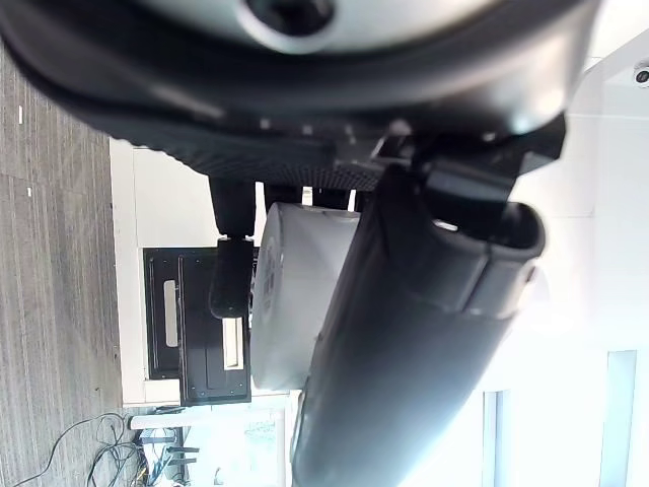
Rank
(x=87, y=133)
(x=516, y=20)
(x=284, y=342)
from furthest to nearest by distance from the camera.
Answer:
(x=87, y=133), (x=284, y=342), (x=516, y=20)

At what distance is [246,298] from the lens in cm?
14.4

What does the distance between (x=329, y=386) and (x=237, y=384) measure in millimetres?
1118

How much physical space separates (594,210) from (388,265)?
67.53 inches

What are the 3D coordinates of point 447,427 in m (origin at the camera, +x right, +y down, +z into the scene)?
(0.024, 0.038, 0.068)

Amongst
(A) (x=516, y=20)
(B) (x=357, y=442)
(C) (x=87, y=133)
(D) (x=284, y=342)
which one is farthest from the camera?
(C) (x=87, y=133)

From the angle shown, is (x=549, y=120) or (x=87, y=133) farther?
(x=87, y=133)

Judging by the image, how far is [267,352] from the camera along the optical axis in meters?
0.094

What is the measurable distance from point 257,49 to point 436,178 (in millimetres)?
33

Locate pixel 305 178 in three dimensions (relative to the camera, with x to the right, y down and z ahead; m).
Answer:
(-0.008, -0.019, 0.078)

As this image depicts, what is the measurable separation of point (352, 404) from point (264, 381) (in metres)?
0.045

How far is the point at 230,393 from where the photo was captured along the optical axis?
1.051m

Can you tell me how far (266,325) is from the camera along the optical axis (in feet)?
0.310

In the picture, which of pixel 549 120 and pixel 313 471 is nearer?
pixel 549 120

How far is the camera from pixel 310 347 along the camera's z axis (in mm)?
93

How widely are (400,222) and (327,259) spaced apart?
0.044 m

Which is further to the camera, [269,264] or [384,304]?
[269,264]

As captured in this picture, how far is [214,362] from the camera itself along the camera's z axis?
1045 millimetres

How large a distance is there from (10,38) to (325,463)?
99 mm

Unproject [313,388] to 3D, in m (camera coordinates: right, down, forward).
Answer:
(-0.005, 0.031, 0.071)

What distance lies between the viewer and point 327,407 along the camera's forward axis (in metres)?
0.068

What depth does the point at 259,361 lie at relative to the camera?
10.0 centimetres

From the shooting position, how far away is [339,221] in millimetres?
103
